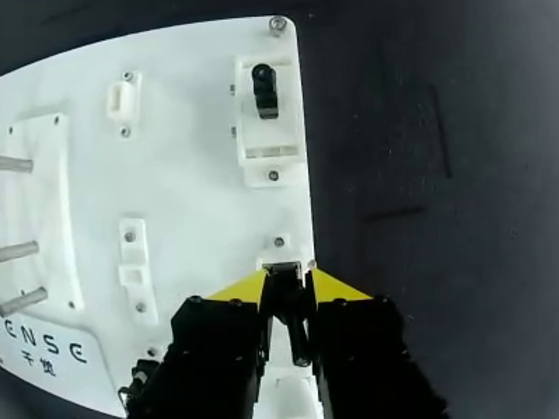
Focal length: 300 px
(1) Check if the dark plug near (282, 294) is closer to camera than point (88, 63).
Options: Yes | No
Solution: Yes
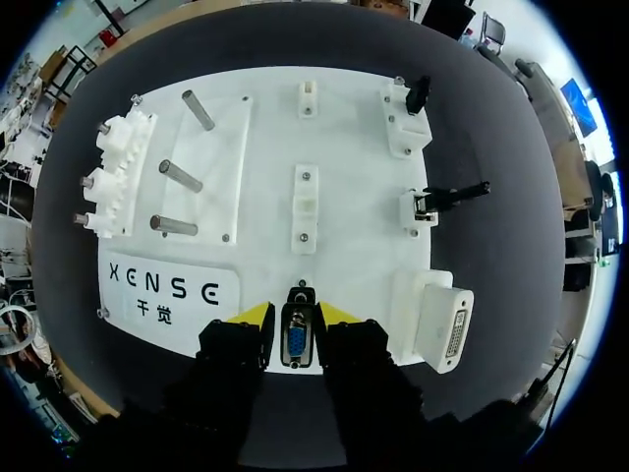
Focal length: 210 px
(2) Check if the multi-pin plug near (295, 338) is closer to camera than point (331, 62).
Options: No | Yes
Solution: Yes
